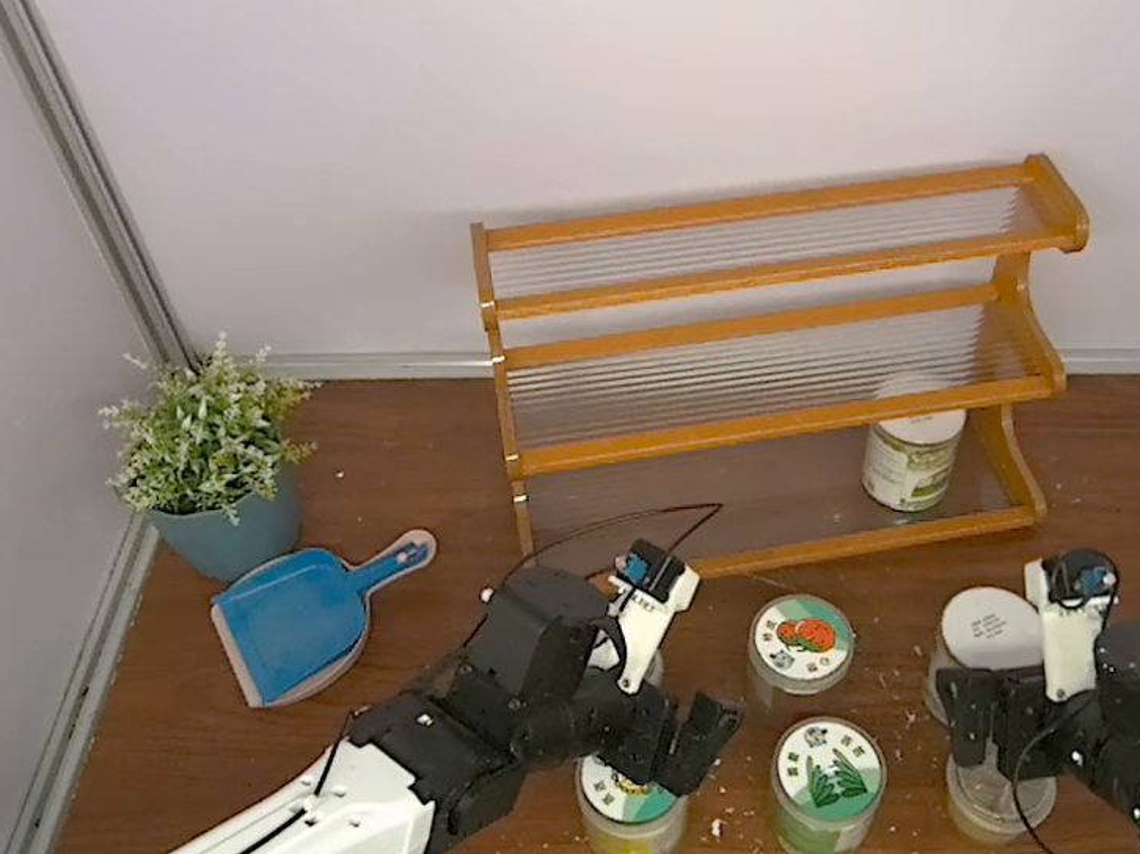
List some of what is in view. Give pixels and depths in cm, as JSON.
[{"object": "strawberry lid jar", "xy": [798, 644], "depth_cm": 91.6}, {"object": "green leaf lid jar", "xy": [828, 774], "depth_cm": 84.5}, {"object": "sunflower lid jar", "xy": [628, 826], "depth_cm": 82.7}, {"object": "blue dustpan", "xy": [289, 622], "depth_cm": 102.8}, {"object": "potted green plant", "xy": [209, 448], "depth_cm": 97.2}]
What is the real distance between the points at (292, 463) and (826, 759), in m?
0.521
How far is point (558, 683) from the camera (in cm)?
65.2
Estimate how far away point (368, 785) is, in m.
0.569
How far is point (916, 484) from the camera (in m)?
1.059
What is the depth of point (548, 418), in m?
0.986
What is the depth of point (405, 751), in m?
0.598
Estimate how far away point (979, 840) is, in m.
0.888
